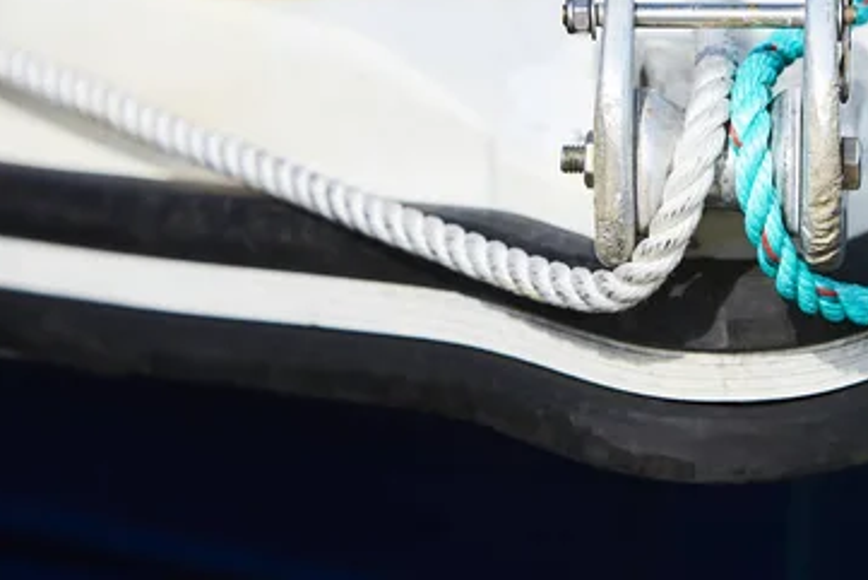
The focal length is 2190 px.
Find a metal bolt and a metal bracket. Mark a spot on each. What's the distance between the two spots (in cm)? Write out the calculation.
Metal bolt: at (686, 15), depth ≈ 76.3 cm
Metal bracket: at (657, 121), depth ≈ 76.6 cm
Difference in the image plane ≈ 3.8 cm
Depth difference = 76.6 − 76.3 = 0.3 cm
Straight-line distance = √(difference in the image plane² + depth difference²) = √(3.8² + 0.3²) = 3.8 cm
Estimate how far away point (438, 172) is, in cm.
86.4
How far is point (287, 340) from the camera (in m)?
0.887
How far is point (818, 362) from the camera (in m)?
0.816
